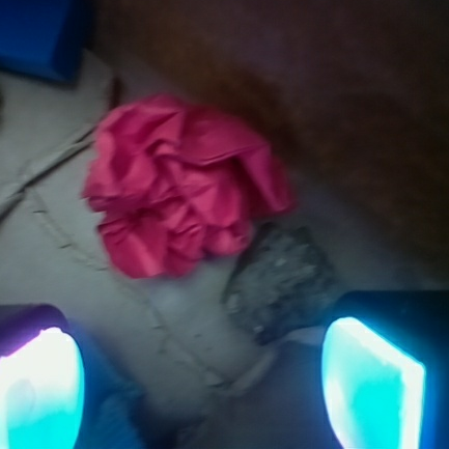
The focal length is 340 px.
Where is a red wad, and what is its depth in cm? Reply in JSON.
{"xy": [181, 185], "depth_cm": 8.8}
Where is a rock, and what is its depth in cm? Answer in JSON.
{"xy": [280, 282], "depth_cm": 10.4}
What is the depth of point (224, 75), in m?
0.121
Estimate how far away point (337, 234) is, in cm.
12.7
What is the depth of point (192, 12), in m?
0.109
